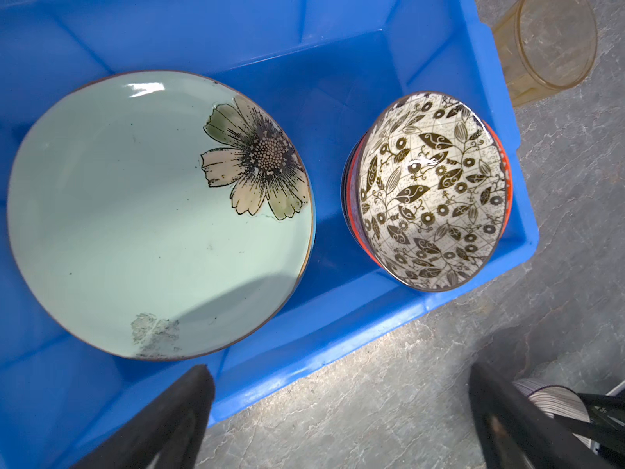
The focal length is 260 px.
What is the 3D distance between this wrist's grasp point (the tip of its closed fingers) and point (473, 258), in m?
0.14

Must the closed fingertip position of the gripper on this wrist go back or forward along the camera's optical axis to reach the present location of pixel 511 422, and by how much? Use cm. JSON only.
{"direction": "back", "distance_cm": 2.6}

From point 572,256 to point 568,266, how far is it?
0.01 m

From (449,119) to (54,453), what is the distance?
31.5 cm

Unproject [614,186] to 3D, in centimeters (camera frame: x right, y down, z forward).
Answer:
(40.7, -6.0, 31.9)

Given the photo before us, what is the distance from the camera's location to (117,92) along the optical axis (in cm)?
19.7

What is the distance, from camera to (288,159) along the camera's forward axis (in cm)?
21.8

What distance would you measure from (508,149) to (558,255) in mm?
225

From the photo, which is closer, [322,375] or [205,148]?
[205,148]

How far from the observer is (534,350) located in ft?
1.01

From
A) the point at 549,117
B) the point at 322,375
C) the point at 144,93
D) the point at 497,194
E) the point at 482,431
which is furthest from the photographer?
the point at 549,117

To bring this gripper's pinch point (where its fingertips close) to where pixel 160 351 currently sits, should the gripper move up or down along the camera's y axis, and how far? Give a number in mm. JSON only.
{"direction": "down", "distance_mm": 30}

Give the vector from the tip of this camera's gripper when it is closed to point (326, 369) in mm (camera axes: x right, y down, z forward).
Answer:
(8, 80, 178)

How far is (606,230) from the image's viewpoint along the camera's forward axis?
31.9 centimetres

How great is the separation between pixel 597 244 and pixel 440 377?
27.2 centimetres

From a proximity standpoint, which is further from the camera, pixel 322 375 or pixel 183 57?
pixel 322 375

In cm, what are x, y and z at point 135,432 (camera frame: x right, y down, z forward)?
(-4.2, 4.5, 6.9)

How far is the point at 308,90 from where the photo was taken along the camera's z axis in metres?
0.26

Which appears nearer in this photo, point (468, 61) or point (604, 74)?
point (468, 61)

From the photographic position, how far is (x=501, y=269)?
186 mm

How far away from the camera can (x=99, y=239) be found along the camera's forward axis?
0.673ft

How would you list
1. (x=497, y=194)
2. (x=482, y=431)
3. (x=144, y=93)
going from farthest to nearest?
(x=144, y=93)
(x=497, y=194)
(x=482, y=431)

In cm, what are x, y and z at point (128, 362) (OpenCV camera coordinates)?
(-15.5, 10.2, 24.2)

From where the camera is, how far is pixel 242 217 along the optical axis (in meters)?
0.22

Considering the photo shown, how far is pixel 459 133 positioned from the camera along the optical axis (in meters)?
0.18

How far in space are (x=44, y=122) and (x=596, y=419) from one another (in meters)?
0.54

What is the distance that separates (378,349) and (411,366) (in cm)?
4.5
